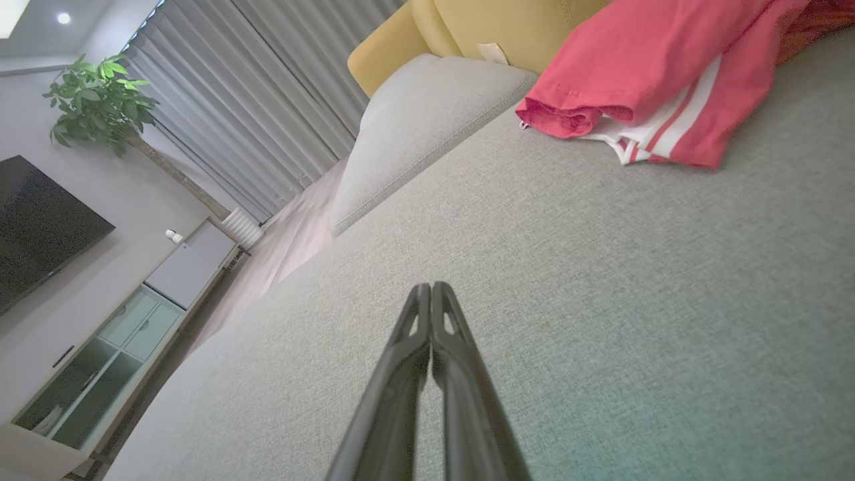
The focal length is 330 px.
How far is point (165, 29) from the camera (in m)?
2.980
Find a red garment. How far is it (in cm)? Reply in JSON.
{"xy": [663, 65], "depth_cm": 18.1}
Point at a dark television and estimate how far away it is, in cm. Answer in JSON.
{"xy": [69, 234], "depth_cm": 207.6}
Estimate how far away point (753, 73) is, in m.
0.168
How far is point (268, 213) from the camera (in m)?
4.079
